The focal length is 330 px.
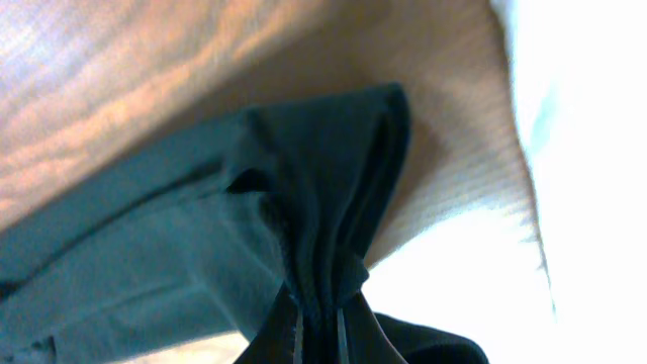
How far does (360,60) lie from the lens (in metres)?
0.154

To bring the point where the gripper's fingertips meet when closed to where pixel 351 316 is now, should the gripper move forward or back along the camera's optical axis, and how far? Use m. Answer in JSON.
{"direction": "back", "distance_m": 0.025}

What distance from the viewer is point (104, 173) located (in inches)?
9.12

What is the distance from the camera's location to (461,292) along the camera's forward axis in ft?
0.591

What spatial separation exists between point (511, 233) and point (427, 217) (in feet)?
0.132

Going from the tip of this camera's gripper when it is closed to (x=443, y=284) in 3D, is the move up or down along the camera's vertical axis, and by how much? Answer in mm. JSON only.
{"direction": "down", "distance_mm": 23}

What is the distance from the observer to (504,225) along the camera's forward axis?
0.526 ft

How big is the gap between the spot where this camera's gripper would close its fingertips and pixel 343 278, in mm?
11

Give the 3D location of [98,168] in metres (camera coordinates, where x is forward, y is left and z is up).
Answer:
(0.232, 0.158, 0.009)

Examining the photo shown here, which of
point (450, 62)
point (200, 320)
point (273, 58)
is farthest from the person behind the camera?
point (200, 320)

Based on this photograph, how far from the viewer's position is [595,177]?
0.454ft

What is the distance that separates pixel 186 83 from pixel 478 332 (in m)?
0.219

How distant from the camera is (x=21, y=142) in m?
0.248

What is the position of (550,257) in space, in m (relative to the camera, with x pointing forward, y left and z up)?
(0.157, -0.111, -0.037)

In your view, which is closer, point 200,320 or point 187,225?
point 187,225

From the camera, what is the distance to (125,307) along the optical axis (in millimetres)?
260

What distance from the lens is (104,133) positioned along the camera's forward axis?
219mm

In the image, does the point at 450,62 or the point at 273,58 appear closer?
the point at 450,62

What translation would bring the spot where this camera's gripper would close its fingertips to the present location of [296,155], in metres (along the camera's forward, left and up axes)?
(0.076, 0.012, 0.048)

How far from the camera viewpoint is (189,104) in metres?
0.191

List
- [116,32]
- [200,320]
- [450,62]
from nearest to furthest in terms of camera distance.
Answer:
1. [450,62]
2. [116,32]
3. [200,320]

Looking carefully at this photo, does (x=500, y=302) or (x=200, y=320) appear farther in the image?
(x=200, y=320)

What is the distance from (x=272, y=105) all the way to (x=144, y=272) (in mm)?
161

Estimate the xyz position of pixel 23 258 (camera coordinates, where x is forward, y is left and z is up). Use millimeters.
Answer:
(281, 257, -68)

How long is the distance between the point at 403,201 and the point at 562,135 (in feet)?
0.244

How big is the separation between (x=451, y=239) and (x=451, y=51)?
0.303ft
